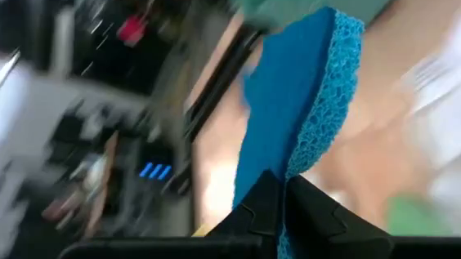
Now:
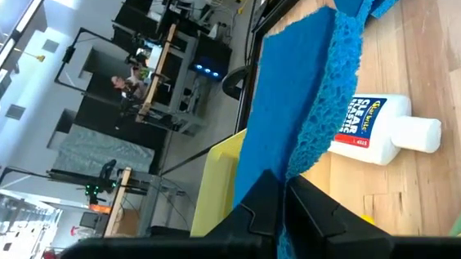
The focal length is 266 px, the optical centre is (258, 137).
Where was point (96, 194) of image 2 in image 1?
out of view
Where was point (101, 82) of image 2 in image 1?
[36, 213]
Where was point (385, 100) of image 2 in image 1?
hidden
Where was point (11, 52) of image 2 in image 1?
out of view
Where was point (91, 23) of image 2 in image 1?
[22, 151]
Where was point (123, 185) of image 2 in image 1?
out of view
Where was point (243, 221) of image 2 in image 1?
on the gripper
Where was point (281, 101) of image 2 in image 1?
moved
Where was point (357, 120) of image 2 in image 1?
hidden
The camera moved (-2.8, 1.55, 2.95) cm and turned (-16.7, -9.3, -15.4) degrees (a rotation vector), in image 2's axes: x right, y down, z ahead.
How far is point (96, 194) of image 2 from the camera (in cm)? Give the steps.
Match in image 1: out of view, so can't triangulate
Estimated depth ≈ 295.8 cm
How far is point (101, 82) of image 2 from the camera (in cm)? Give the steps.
Match in image 1: (36, 213)
Lens distortion: small
With the camera's turn undone = (36, 213) rotated by (16.7, 9.3, 15.4) degrees = (101, 82)
Parallax in x = 101 - 101 = 0 px, too small to triangulate
Estimated depth ≈ 372.9 cm
